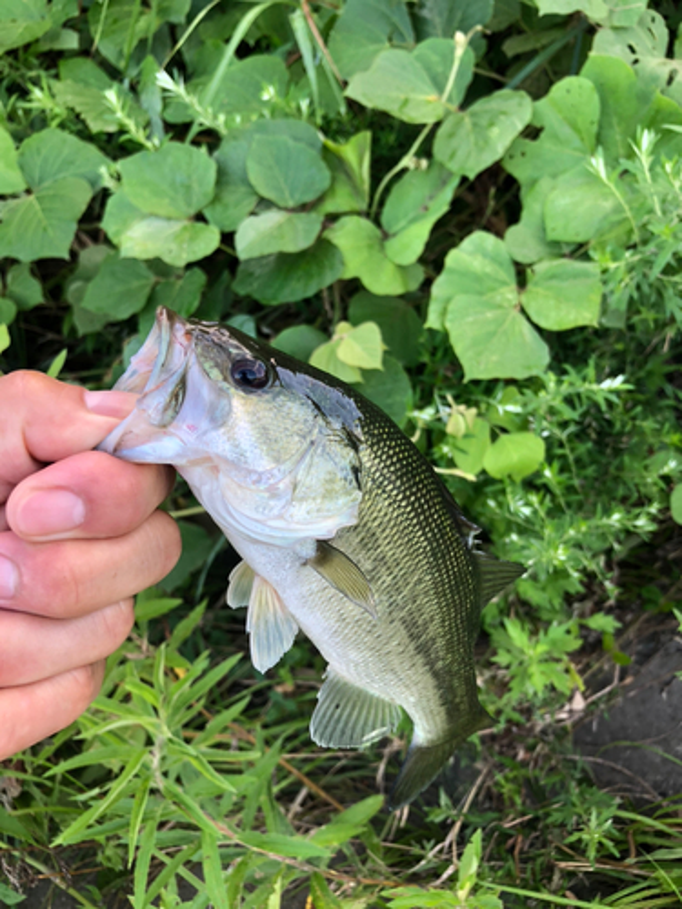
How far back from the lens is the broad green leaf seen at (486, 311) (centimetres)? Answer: 55.8 cm
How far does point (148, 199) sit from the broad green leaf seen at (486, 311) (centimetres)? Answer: 20.6 cm
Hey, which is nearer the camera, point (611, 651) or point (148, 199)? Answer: point (148, 199)
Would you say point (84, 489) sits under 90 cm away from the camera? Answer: yes
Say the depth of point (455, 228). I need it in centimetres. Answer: 66.0 cm
